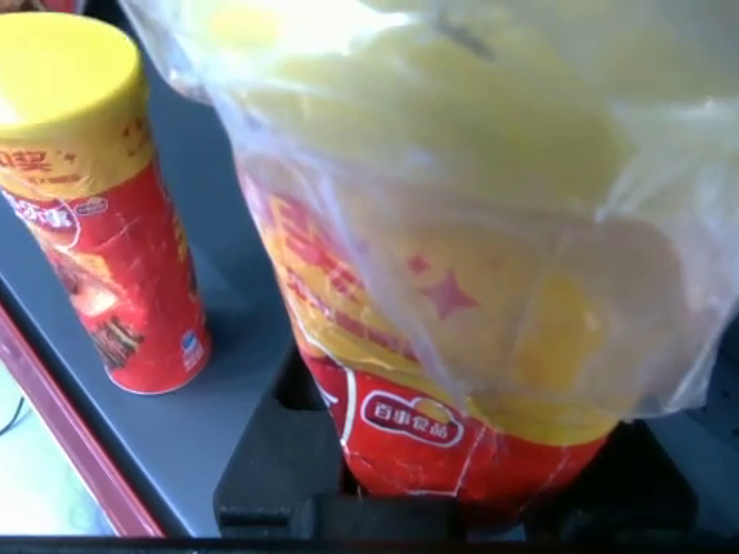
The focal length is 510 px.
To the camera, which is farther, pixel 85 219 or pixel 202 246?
pixel 202 246

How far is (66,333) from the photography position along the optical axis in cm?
37.6

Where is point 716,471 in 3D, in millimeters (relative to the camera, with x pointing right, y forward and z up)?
(246, 347, -138)

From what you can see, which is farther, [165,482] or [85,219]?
[165,482]

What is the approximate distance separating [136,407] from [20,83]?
23.7 centimetres

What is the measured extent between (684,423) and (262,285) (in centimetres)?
33.2

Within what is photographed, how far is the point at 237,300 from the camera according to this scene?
1.255ft

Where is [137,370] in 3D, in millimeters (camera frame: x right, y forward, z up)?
(-142, 310, -57)

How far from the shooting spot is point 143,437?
0.335 m

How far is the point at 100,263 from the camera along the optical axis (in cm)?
22.3

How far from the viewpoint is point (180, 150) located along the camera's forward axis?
1.561 ft

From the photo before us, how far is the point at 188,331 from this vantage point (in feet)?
1.002

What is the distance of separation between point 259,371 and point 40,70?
231 millimetres

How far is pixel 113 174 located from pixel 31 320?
0.256 meters

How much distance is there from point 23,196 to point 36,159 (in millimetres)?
22

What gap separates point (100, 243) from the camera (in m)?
0.214

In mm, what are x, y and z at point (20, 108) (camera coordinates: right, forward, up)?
(-115, 167, 56)

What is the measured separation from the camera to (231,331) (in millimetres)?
371

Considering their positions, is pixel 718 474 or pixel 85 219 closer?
pixel 85 219

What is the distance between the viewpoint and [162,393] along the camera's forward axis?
0.347m

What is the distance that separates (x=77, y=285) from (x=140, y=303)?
0.098 ft
